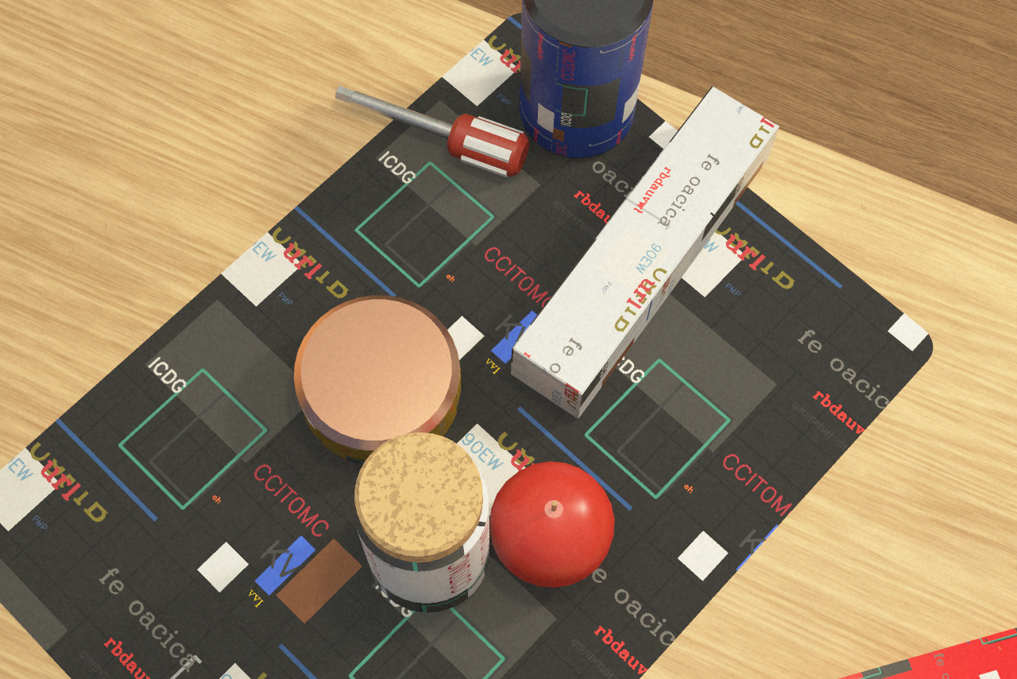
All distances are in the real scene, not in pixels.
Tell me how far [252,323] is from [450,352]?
11.8cm

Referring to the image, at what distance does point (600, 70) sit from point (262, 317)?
0.737ft

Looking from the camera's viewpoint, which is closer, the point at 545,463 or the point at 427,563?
the point at 427,563

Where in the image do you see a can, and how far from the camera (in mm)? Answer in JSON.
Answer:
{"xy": [581, 71], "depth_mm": 759}

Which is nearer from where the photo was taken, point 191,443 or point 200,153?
point 191,443

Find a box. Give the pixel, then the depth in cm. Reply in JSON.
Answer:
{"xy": [643, 252], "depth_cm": 78.3}

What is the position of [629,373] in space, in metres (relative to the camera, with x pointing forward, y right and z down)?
(0.800, 0.065, 0.018)

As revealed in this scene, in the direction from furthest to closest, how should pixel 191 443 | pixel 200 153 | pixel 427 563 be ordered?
pixel 200 153 → pixel 191 443 → pixel 427 563

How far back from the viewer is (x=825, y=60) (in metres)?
1.792

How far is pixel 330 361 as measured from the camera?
764mm

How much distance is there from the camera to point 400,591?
0.710m

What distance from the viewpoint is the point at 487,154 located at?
823mm

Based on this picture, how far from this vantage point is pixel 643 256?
0.782 meters

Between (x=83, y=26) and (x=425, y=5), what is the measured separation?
201 millimetres

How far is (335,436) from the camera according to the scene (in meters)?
0.751

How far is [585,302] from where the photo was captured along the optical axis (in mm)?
772

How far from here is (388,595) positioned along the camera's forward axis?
741 mm

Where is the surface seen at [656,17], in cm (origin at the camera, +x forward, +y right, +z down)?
(181.3, 18.0, -39.0)
